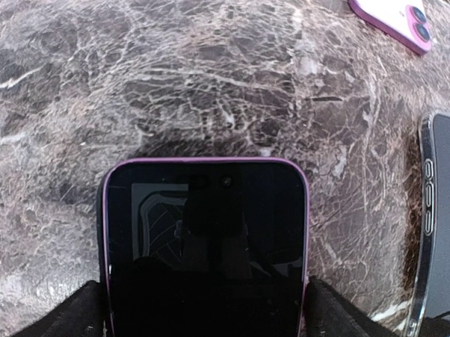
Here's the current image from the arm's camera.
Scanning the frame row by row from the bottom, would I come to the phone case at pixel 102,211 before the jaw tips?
no
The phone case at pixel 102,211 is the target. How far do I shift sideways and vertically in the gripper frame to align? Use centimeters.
3.6 to the left; 3.8 up
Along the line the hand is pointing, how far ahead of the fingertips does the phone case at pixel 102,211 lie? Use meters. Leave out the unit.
0.006
